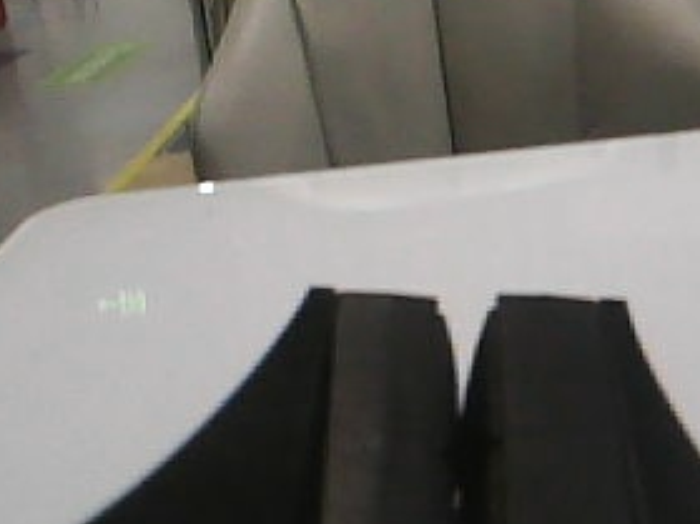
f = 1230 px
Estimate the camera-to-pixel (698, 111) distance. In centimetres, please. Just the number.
106.9
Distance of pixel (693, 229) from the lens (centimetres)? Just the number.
73.4
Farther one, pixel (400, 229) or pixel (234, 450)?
pixel (400, 229)
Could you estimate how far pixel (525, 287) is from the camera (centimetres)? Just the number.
68.6
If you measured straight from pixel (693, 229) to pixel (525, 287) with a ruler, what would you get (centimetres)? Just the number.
12.5
